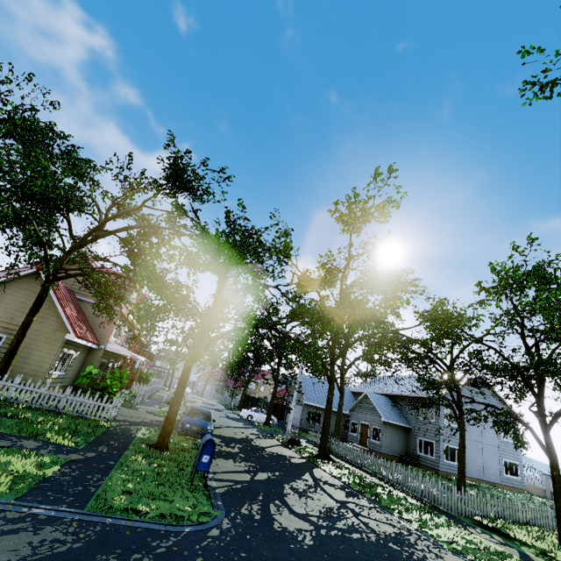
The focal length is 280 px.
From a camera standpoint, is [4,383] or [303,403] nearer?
[4,383]

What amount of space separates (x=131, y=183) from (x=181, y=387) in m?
11.0

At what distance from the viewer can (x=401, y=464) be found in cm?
2538

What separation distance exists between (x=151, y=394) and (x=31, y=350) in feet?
59.0

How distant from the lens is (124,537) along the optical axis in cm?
505

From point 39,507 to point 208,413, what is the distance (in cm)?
1330

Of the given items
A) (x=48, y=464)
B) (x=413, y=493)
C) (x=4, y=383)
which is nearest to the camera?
(x=48, y=464)

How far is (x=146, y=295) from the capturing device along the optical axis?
2886cm

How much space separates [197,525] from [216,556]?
1.14 meters

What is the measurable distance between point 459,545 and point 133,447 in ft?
37.5

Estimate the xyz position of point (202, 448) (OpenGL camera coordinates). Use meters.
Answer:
(-2.38, -5.09, -8.50)

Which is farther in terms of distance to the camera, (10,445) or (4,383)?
(4,383)

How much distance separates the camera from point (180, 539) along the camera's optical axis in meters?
5.43

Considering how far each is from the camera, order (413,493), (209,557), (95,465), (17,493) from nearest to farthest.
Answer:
1. (209,557)
2. (17,493)
3. (95,465)
4. (413,493)

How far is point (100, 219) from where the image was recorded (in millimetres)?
16781

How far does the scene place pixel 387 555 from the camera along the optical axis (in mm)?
6988

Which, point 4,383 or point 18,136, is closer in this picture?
point 18,136

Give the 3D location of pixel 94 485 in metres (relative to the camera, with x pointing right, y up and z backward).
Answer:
(-4.47, -4.91, -6.73)

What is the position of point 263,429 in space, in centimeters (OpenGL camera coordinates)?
(-170, -1479, -2792)

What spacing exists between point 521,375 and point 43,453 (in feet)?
64.0

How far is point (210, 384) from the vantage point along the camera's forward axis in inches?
2842

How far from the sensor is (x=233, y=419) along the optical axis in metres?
30.7

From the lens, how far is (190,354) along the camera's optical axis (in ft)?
39.6
